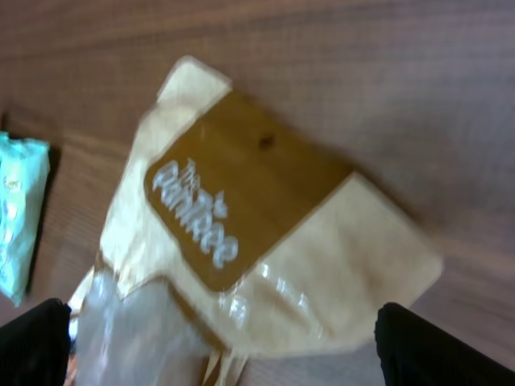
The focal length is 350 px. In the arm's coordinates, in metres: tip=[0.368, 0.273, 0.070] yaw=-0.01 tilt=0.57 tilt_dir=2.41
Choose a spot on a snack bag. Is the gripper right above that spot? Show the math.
Snack bag: at (248, 218)
Spot straight below the gripper: (260, 293)
Gap right in the picture ≈ -0.007 m
Gap up in the picture ≈ 0.024 m
Picture right, in the arm's axes = (cos(yaw), sin(yaw)) = (cos(-0.01), sin(-0.01)) = (1.000, -0.010)
Picture up, in the arm's axes = (-sin(yaw), cos(yaw)) = (0.010, 1.000)
Move = gap right × picture right + gap up × picture up = -0.007 × (1.000, -0.010) + 0.024 × (0.010, 1.000) = (-0.007, 0.024) m
Goal = tip + move = (0.368, 0.273) + (-0.007, 0.024) = (0.361, 0.297) m
Distance to move = √((-0.007)² + 0.024²) = 0.025 m
Lined up (within 0.02 m)? 0.025 ≥ 0.02, so no
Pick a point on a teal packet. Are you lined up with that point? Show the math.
Teal packet: at (4, 164)
Spot straight below the gripper: (260, 293)
Gap right in the picture ≈ -0.187 m
Gap up in the picture ≈ 0.042 m
Picture right, in the arm's axes = (cos(yaw), sin(yaw)) = (cos(-0.01), sin(-0.01)) = (1.000, -0.010)
Picture up, in the arm's axes = (-sin(yaw), cos(yaw)) = (0.010, 1.000)
Move = gap right × picture right + gap up × picture up = -0.187 × (1.000, -0.010) + 0.042 × (0.010, 1.000) = (-0.187, 0.044) m
Goal = tip + move = (0.368, 0.273) + (-0.187, 0.044) = (0.181, 0.317) m
Distance to move = √((-0.187)² + 0.044²) = 0.192 m
Lined up (within 0.02 m)? 0.192 ≥ 0.02, so no
